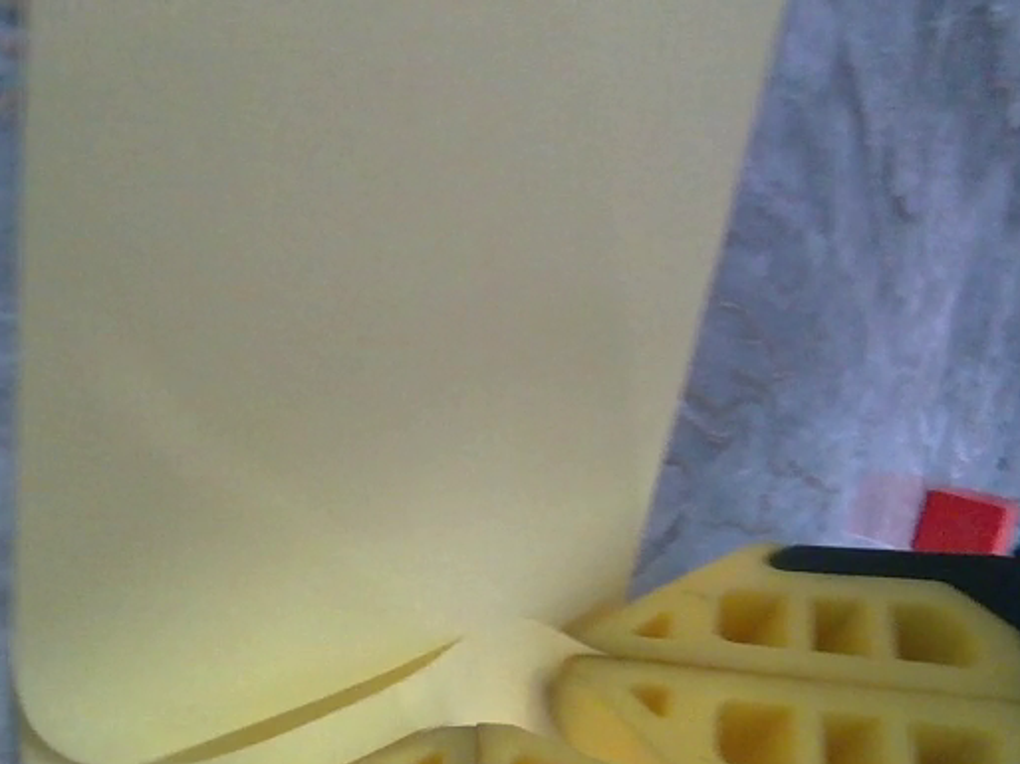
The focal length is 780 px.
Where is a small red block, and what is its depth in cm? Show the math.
Position in the image: (959, 520)
Edges: (920, 520), (1017, 524)
Apparent size = √((1017 - 920)² + (524 - 520)²) = 97 px
Actual size ≈ 4.0 cm
Distance = focal length · actual size / apparent size = 780 · 4.0 / 97 = 32.2 cm
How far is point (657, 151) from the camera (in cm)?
10.8
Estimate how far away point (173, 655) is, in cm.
7.2
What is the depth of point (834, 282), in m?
0.175
